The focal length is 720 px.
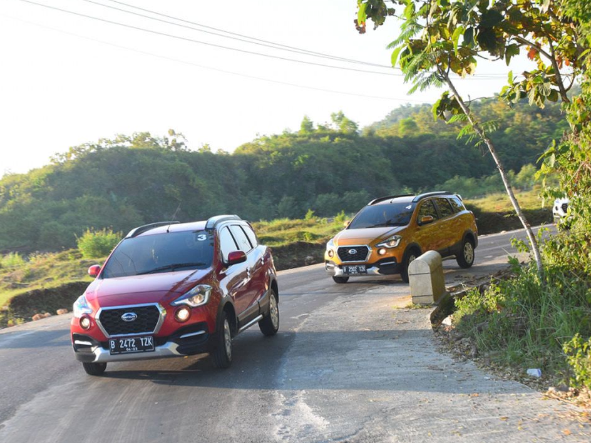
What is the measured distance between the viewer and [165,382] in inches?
329

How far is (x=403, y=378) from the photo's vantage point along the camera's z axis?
7.70m

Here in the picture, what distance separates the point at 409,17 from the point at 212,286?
4.76 meters

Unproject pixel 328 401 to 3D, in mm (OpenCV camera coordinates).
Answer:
(319, 1748, 6991)

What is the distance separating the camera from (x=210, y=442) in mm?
5955

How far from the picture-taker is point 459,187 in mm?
66511

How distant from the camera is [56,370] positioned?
31.4 ft

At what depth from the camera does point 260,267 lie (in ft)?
35.4

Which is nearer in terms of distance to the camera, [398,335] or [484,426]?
[484,426]

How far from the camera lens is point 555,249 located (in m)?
9.28

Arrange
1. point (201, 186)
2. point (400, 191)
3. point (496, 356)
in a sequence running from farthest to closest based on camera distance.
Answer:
point (400, 191), point (201, 186), point (496, 356)

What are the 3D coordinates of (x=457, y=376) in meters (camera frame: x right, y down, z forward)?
(1.71, 1.64, 7.61)

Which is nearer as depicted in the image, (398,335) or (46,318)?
(398,335)

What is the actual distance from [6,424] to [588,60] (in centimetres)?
742

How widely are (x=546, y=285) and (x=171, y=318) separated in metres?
4.62

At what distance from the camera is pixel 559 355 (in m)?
7.46

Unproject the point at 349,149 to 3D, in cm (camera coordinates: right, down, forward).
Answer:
(562, -750, 7488)

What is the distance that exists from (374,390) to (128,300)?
2953 mm

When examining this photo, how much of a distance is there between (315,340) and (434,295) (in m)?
2.81

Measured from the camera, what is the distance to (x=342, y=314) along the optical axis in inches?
494

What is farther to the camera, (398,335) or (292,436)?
(398,335)

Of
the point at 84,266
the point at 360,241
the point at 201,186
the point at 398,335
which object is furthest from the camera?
the point at 201,186

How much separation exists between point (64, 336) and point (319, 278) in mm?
7971
